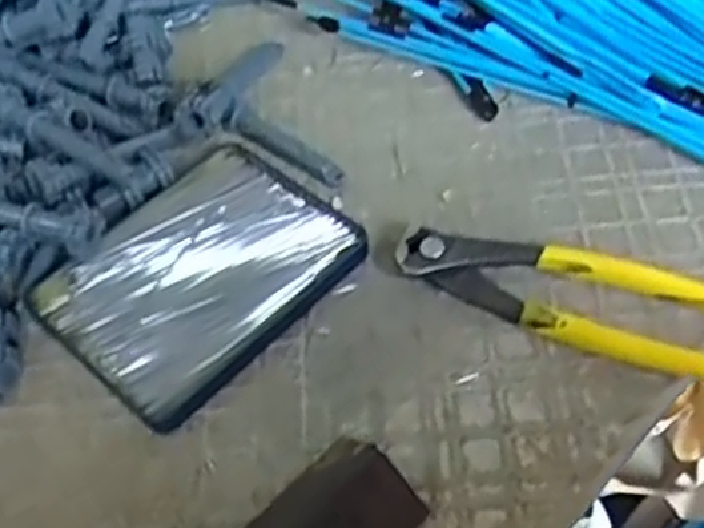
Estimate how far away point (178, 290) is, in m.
0.414
